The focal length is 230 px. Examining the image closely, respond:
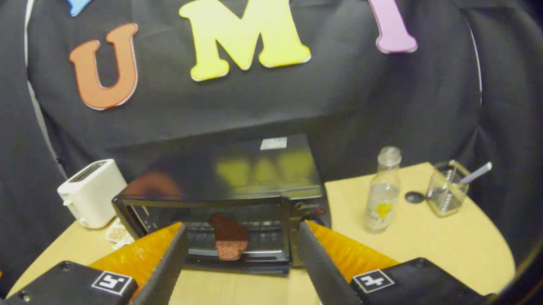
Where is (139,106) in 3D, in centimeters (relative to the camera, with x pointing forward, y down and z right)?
(53.0, -14.6, -36.6)

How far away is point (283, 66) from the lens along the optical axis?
52.8cm

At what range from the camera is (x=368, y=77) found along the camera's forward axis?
1.796ft

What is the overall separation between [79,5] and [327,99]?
880 millimetres

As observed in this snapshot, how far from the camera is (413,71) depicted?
0.540 metres

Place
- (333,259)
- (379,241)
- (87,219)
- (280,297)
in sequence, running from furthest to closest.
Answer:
1. (87,219)
2. (379,241)
3. (280,297)
4. (333,259)

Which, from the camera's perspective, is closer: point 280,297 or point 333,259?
point 333,259

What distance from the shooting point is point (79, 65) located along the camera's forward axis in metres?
0.429

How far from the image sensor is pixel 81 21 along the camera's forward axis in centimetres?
38.8

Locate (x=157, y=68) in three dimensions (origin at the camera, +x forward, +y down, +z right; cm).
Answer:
(50.8, -26.2, -30.4)

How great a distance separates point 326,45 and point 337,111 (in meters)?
0.204

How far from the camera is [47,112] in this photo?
404mm

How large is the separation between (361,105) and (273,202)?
1.506 ft

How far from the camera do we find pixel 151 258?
3.46 inches

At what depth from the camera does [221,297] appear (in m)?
0.252

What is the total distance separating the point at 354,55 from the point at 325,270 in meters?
0.589

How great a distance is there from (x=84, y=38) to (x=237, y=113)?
1.905ft

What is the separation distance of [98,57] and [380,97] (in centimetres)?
84.5

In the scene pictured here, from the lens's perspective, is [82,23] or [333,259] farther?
[82,23]

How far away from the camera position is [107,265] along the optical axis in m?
0.071

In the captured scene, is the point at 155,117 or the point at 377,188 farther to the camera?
the point at 155,117

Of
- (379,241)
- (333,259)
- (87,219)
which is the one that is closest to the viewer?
(333,259)

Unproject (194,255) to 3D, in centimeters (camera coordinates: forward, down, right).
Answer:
(31.4, 19.5, -11.8)
